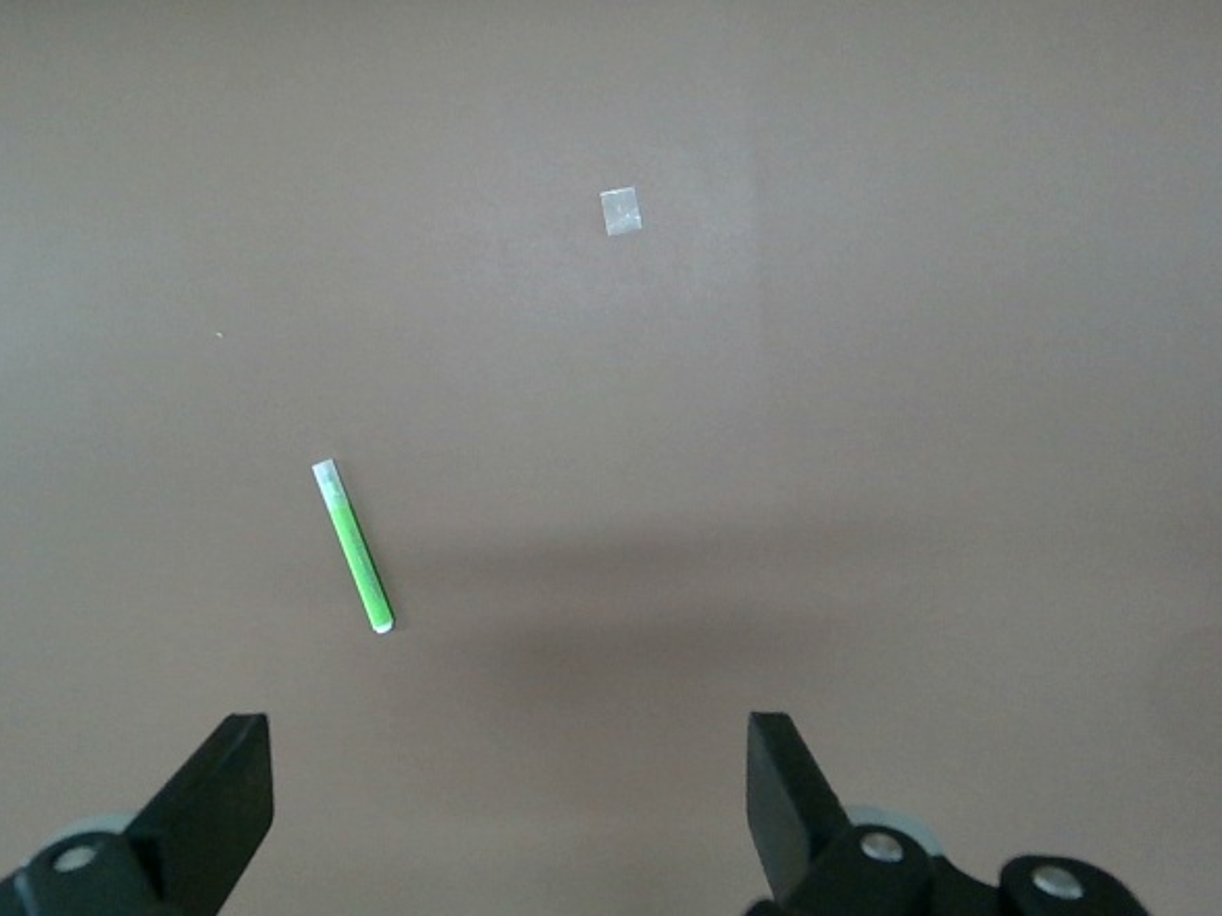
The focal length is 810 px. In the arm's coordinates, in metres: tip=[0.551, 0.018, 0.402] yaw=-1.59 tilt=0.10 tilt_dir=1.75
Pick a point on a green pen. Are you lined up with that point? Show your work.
Green pen: pixel (332, 488)
Going straight down, the gripper lands at: (604, 452)
Gap right in the picture ≈ -0.196 m
Gap up in the picture ≈ -0.024 m
Picture right, in the arm's axes = (cos(yaw), sin(yaw)) = (cos(-1.59), sin(-1.59)) = (-0.019, -1.000)
Picture up, in the arm's axes = (-sin(yaw), cos(yaw)) = (1.000, -0.019)
Move = gap right × picture right + gap up × picture up = -0.196 × (-0.019, -1.000) + (-0.024) × (1.000, -0.019) = (-0.020, 0.196) m
Target = tip + move = (0.551, 0.018) + (-0.020, 0.196) = (0.531, 0.214) m
Length of the move = √((-0.020)² + 0.196²) = 0.197 m
Lined up (within 0.02 m)? 0.197 ≥ 0.02, so no
